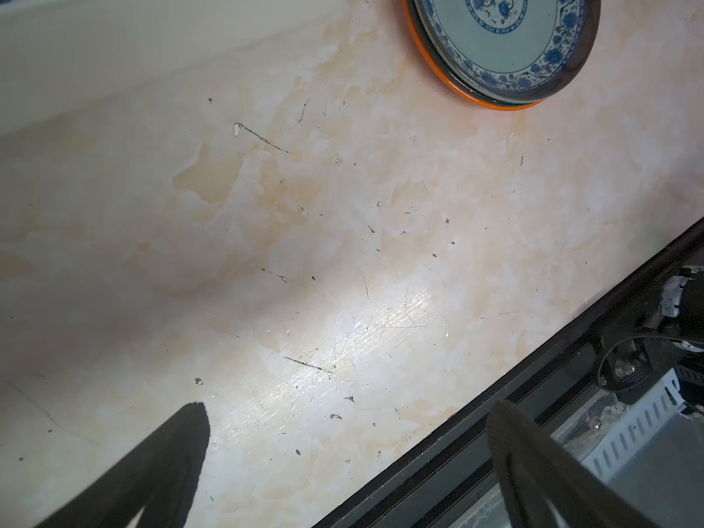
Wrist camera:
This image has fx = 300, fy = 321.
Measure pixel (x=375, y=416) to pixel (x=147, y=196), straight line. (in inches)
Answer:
about 7.7 in
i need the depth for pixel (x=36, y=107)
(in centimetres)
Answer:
about 13.7 cm
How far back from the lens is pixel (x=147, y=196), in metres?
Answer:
about 0.168 m
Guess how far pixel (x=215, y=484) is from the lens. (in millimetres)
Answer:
about 184 mm
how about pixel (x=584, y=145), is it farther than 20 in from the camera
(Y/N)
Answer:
N
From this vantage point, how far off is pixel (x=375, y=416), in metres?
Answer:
about 0.212 m
